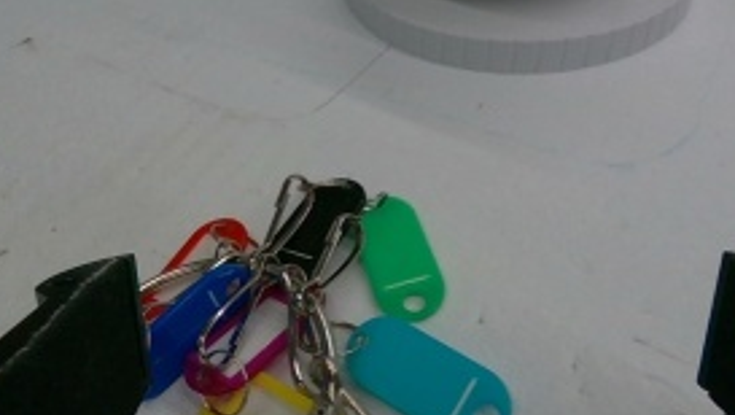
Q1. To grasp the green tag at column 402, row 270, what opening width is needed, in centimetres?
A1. Around 2.1 centimetres.

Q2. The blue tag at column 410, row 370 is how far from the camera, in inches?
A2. Around 6.1 inches.

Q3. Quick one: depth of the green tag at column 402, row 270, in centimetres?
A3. Around 17.8 centimetres.

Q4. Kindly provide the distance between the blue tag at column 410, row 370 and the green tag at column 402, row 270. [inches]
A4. Around 1.3 inches.

